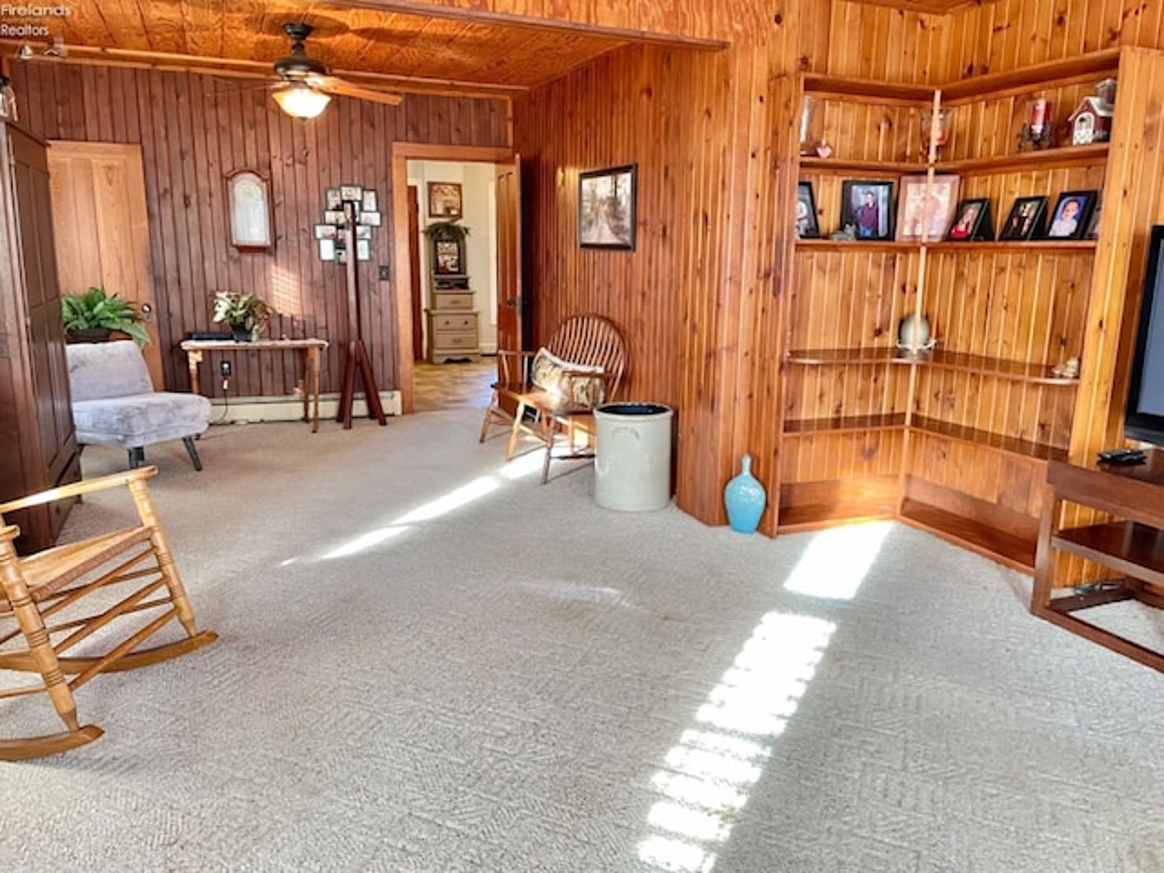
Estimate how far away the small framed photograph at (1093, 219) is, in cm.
348.8
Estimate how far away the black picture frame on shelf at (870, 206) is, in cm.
428.5
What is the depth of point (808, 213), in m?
4.20
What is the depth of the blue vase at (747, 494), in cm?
417.2
